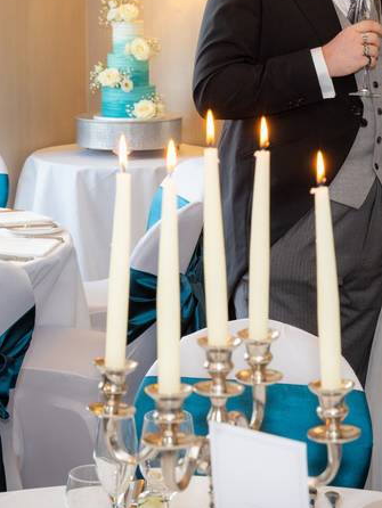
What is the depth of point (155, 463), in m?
1.36
